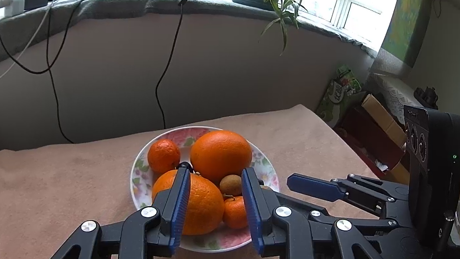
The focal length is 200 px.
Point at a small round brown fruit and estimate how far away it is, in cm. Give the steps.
Position in the image: (231, 184)
Endpoints: (230, 174), (230, 195)
Apparent size = 195 - 174 = 21 px
Real size: about 2.2 cm
Distance from the camera = focal length * real size / apparent size = 200 * 2.2 / 21 = 21.0 cm
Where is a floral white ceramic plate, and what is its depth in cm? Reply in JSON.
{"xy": [224, 239], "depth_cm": 18.0}
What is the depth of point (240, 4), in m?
0.448
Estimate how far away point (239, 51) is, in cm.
47.2
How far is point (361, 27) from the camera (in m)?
1.451
